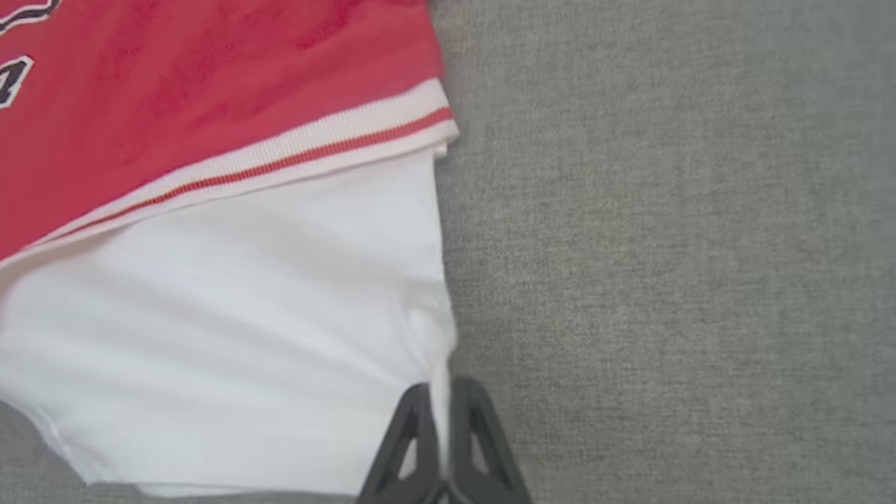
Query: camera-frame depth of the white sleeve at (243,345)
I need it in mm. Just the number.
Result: 149
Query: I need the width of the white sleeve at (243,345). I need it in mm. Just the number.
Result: 77
